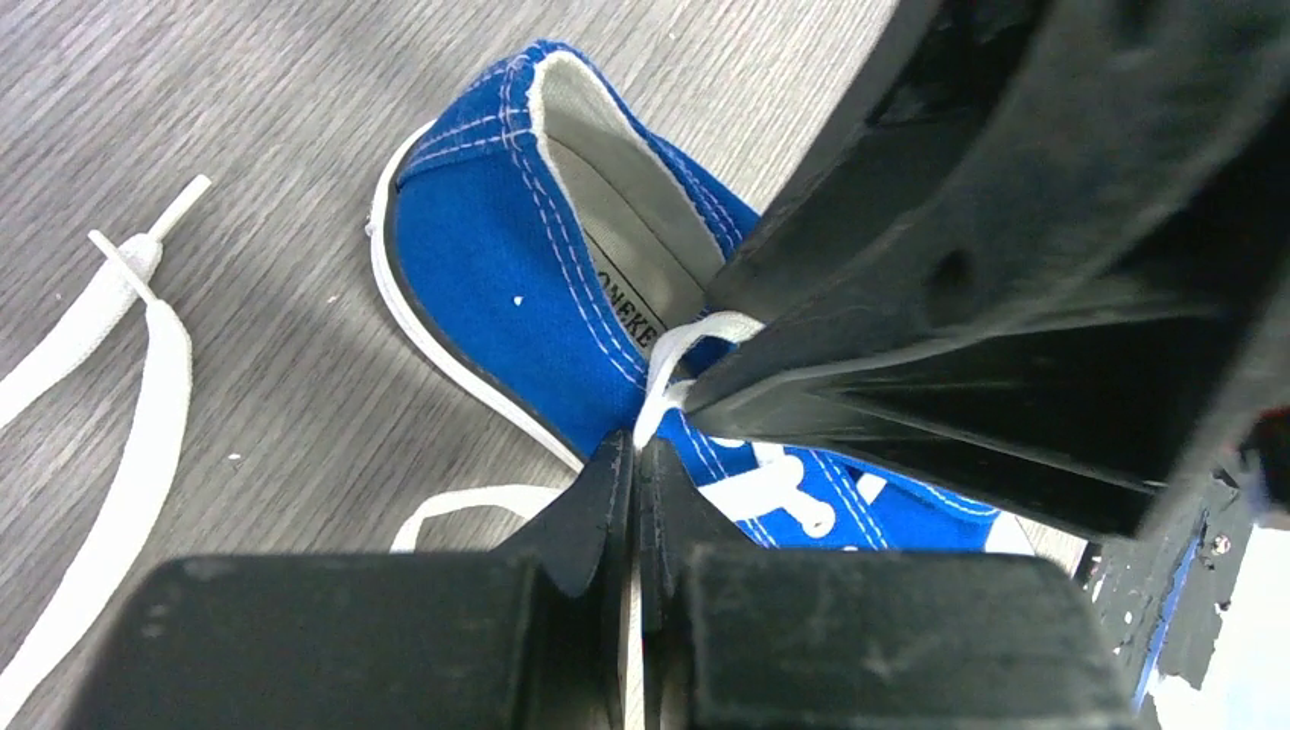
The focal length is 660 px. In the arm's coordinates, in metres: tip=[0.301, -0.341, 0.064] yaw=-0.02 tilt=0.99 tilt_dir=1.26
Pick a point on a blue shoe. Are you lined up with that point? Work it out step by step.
Blue shoe: at (557, 231)
Spot straight below the gripper: (568, 437)
Gap right in the image ≈ -0.025 m
Gap up in the image ≈ 0.041 m
Image right, in the arm's axes = (cos(yaw), sin(yaw)) = (cos(-0.02), sin(-0.02)) = (1.000, -0.020)
Image up, in the arm's axes = (-sin(yaw), cos(yaw)) = (0.020, 1.000)
Move = gap right × image right + gap up × image up = -0.025 × (1.000, -0.020) + 0.041 × (0.020, 1.000) = (-0.024, 0.042) m
Goal = tip + move = (0.301, -0.341) + (-0.024, 0.042) = (0.277, -0.299) m
Distance to move = √((-0.024)² + 0.042²) = 0.048 m
Lined up (within 0.02 m)? 0.048 ≥ 0.02, so no
